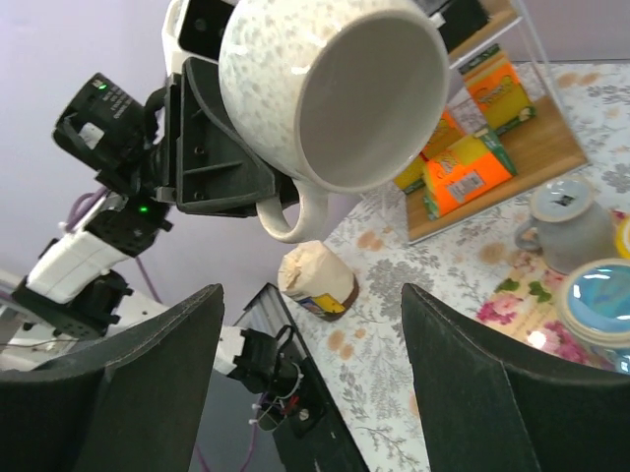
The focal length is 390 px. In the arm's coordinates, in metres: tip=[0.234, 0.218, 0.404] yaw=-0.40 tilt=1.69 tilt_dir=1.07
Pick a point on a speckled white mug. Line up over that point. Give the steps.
Speckled white mug: at (336, 84)
Spot straight below the gripper: below the image
Error right in the image: about 0.038 m
Error up in the image: about 0.097 m
Image right, in the arm's axes = (cos(yaw), sin(yaw)) = (cos(-0.40), sin(-0.40)) = (0.921, -0.389)
Image up, in the arm's axes = (-sin(yaw), cos(yaw)) = (0.389, 0.921)
Move = error right * image right + error up * image up = 0.038 * (0.921, -0.389) + 0.097 * (0.389, 0.921) = (0.073, 0.075) m
New position = tip + move = (0.234, 0.218) + (0.073, 0.075) = (0.307, 0.293) m
Distance to move = sqrt(0.073^2 + 0.075^2) = 0.105 m
Lined up already (within 0.02 m)? 0.105 >= 0.02, so no
